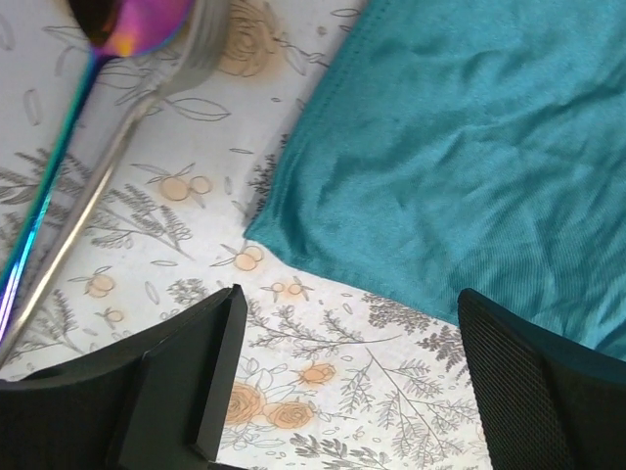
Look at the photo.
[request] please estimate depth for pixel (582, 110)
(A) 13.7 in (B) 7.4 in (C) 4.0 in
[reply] (B) 7.4 in
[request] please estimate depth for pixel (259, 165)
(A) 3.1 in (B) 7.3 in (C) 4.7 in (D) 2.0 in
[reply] (B) 7.3 in
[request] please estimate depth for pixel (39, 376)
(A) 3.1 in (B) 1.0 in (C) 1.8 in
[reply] (A) 3.1 in
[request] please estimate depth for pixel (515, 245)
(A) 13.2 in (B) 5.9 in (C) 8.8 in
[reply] (C) 8.8 in
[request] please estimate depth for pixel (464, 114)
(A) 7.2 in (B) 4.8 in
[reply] (A) 7.2 in
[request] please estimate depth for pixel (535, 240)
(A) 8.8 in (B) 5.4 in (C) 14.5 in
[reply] (A) 8.8 in
